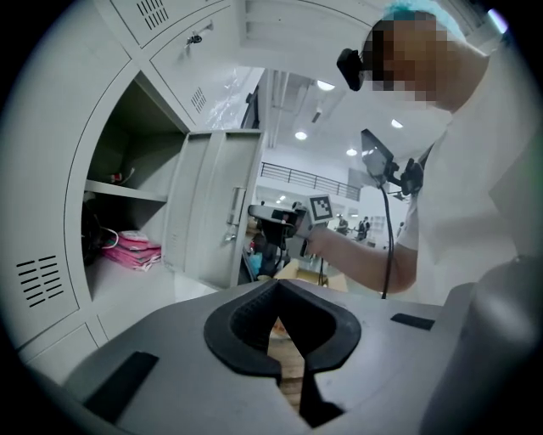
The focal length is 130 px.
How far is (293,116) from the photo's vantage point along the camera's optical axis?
406.5cm

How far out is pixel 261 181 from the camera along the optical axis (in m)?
5.541

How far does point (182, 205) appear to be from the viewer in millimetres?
317

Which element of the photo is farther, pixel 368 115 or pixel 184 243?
pixel 368 115

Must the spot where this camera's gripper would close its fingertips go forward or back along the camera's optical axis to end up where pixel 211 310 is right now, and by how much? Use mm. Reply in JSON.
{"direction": "back", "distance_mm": 53}

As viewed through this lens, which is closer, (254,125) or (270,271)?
(270,271)

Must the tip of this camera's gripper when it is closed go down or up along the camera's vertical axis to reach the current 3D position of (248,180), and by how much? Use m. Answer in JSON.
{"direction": "up", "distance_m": 0.139}

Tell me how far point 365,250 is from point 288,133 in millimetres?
6079

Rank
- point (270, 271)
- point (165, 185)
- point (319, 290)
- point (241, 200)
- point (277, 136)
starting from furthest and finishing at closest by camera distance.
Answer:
point (277, 136), point (270, 271), point (165, 185), point (241, 200), point (319, 290)

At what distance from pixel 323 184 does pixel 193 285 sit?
6381mm

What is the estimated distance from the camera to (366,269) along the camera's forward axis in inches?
10.08

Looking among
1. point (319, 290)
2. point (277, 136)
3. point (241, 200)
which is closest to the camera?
point (319, 290)

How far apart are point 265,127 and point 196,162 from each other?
528.5cm

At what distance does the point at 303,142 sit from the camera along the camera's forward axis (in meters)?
5.301

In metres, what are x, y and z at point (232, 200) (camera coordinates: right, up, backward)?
(-0.100, 0.040, -0.294)

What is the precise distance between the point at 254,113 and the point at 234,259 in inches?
193.22

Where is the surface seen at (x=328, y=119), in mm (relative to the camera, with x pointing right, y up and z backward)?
(1941, 3541, -3811)

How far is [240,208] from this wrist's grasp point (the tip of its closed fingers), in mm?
211

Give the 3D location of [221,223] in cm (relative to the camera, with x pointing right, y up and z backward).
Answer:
(-13.0, -1.7, -29.6)

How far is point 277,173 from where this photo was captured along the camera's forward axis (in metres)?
5.636

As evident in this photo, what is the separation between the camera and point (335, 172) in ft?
19.383

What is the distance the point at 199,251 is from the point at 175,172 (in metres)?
0.243

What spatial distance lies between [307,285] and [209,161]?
14.04 inches

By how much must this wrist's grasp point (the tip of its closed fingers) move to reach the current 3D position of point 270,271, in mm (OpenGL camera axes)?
(-52, -428, -971)

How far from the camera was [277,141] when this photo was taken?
5.497 metres

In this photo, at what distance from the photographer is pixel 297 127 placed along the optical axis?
15.045ft

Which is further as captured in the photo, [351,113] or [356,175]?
[356,175]
